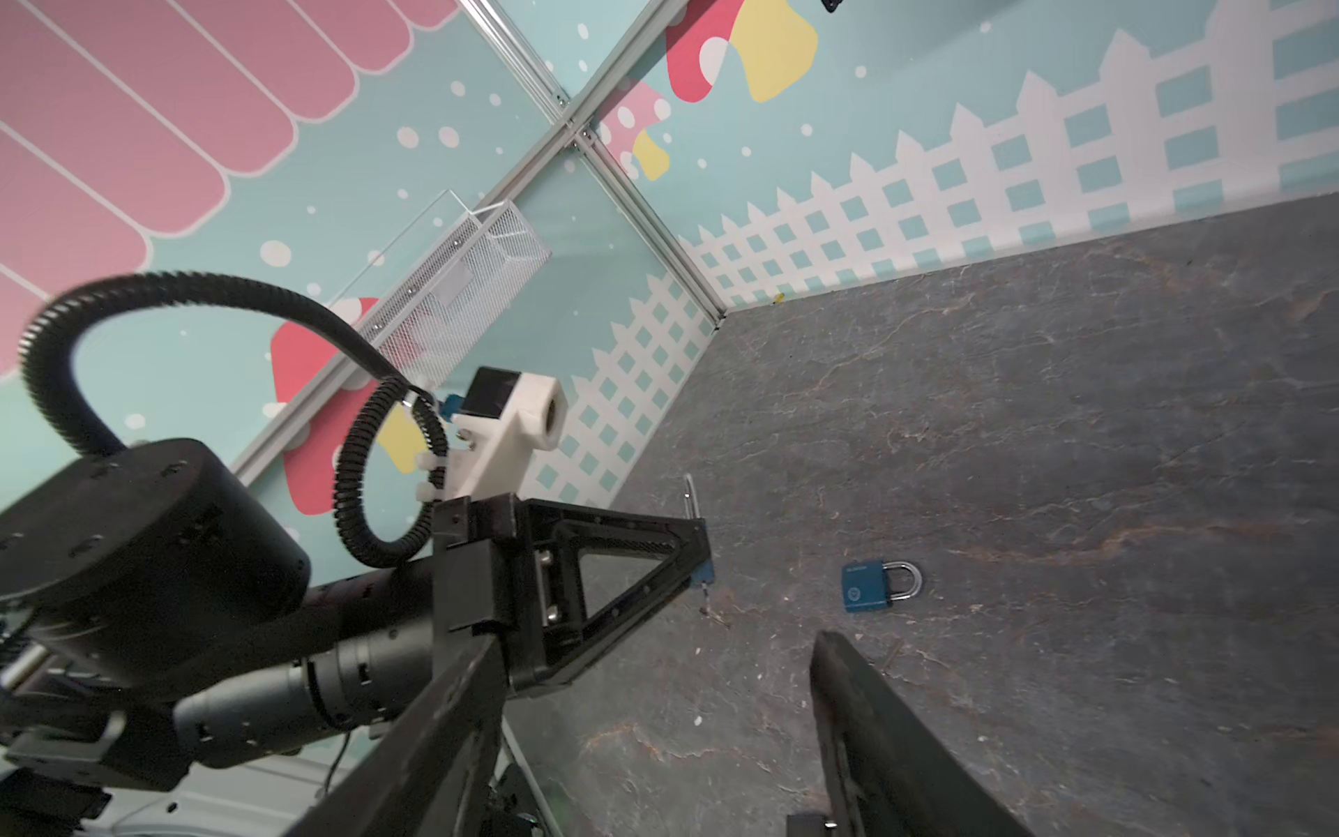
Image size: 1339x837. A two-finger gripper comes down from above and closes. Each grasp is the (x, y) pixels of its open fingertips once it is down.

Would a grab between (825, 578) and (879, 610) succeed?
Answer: No

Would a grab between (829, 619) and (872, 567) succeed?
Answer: No

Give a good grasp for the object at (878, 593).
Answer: [[877, 554], [887, 624]]

